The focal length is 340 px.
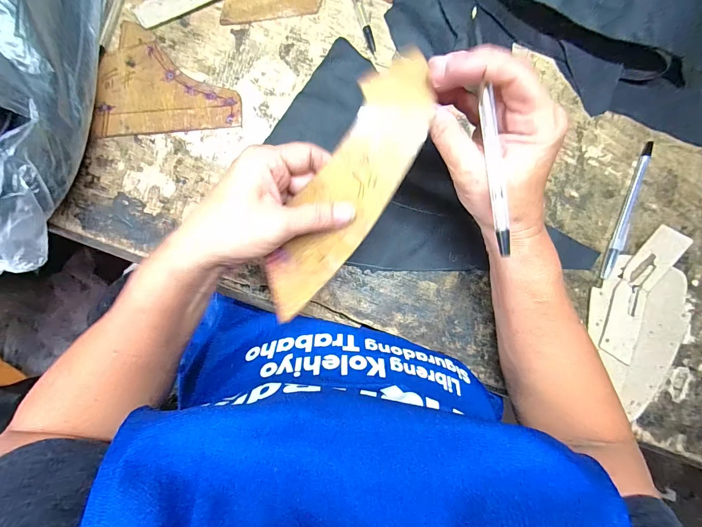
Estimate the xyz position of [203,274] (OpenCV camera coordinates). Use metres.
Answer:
(-0.096, 0.007, 0.217)

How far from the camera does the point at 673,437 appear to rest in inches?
13.65

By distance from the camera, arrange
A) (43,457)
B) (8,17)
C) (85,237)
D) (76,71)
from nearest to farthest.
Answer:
(43,457) → (8,17) → (76,71) → (85,237)

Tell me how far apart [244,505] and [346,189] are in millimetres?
186

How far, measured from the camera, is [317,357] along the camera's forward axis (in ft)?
0.893

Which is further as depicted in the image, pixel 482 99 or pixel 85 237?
pixel 85 237

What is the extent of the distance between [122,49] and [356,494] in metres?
0.399

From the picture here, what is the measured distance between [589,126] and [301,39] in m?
0.299

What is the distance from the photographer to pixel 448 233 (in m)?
0.329

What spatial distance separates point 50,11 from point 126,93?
66 millimetres

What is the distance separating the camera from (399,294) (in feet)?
1.072

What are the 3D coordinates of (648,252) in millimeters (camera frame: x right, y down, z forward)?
(302, -11, 340)

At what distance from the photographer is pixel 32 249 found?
0.868ft

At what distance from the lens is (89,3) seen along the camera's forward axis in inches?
11.11

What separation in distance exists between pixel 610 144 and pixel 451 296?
0.226 metres

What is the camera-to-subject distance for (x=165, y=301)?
0.715 feet

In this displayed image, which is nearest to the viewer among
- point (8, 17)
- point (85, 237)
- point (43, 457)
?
point (43, 457)

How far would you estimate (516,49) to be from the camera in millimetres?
334

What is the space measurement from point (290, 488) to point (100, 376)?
152 mm

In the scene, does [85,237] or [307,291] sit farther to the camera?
[85,237]

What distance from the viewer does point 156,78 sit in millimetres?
306

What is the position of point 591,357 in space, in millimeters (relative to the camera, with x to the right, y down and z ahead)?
(176, 69, 246)

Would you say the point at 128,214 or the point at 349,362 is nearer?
the point at 349,362
